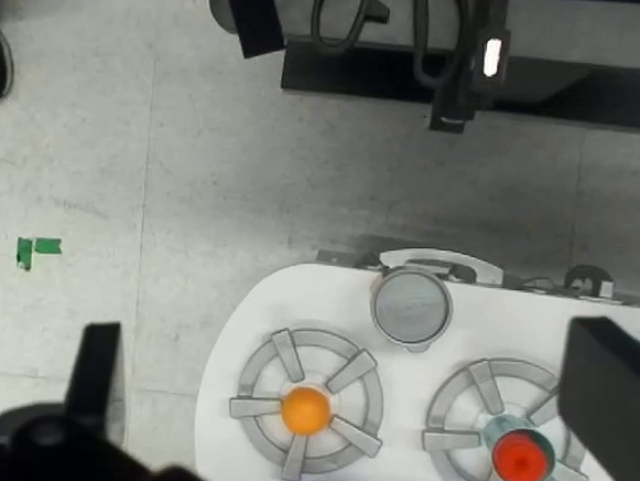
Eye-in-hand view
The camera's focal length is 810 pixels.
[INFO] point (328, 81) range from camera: 1.2 meters
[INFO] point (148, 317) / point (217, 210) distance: 0.2 meters
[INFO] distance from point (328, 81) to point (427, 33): 0.7 meters
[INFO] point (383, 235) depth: 1.2 meters
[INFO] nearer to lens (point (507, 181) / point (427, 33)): point (427, 33)
